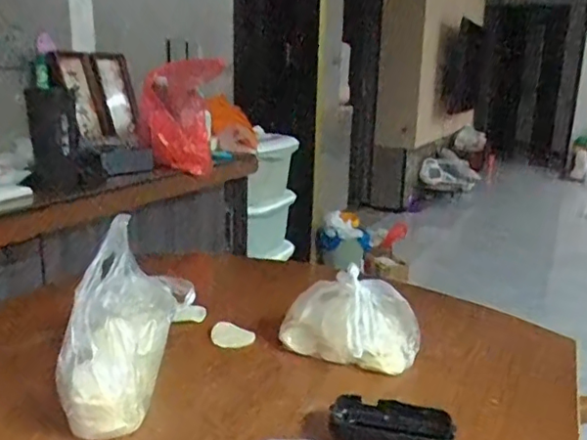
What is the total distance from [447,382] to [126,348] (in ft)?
1.316

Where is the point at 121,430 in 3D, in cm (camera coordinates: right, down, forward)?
(-15.5, 19.1, 51.7)

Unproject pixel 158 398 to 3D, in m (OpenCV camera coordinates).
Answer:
(-0.135, 0.179, 0.573)

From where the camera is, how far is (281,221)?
2.000 metres

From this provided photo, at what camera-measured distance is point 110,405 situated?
1.667 ft

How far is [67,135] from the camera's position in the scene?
1107 mm

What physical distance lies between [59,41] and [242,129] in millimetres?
507

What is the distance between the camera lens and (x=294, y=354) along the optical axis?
2.262 feet

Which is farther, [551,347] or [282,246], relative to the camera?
[282,246]

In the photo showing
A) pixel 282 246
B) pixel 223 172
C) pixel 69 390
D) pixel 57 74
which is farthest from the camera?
pixel 282 246

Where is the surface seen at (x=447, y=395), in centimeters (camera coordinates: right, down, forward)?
(18.8, 21.4, 69.9)

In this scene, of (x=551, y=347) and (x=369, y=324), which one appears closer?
(x=369, y=324)

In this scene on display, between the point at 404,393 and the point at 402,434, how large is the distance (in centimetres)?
19.4

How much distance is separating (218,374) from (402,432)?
215 millimetres

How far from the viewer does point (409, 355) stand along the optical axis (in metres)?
0.674

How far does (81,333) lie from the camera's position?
0.524m

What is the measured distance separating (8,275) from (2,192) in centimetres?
14.4

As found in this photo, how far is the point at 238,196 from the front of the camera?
160.5 cm

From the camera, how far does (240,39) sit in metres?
2.363

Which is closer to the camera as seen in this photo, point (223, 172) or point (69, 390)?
point (69, 390)

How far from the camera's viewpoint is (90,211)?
1070 mm

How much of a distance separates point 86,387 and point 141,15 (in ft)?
4.725

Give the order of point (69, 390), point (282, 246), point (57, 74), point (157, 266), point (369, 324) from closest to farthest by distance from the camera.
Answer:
1. point (69, 390)
2. point (369, 324)
3. point (157, 266)
4. point (57, 74)
5. point (282, 246)
